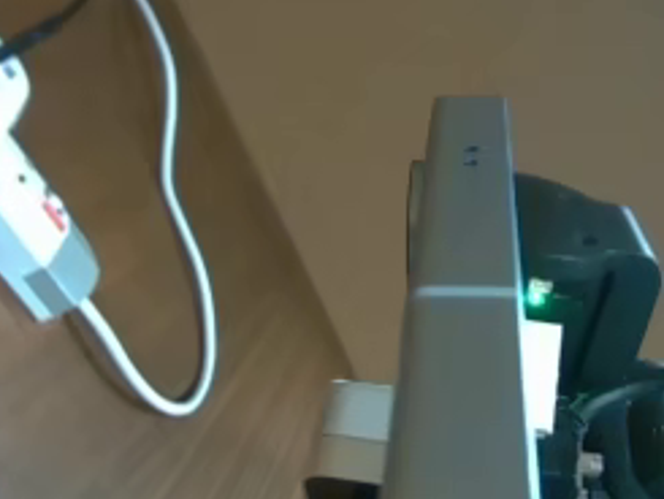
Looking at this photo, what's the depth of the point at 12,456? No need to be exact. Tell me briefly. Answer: In camera coordinates, the point at 12,456 has a depth of 44 cm.
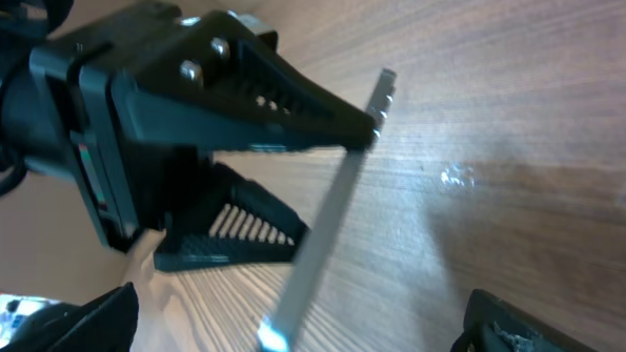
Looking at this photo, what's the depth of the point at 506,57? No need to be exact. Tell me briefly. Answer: In camera coordinates, the point at 506,57 has a depth of 24 cm.
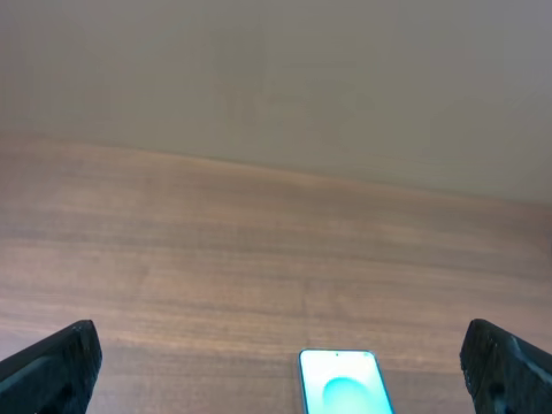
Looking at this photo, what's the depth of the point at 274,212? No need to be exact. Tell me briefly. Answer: In camera coordinates, the point at 274,212 has a depth of 52 cm.
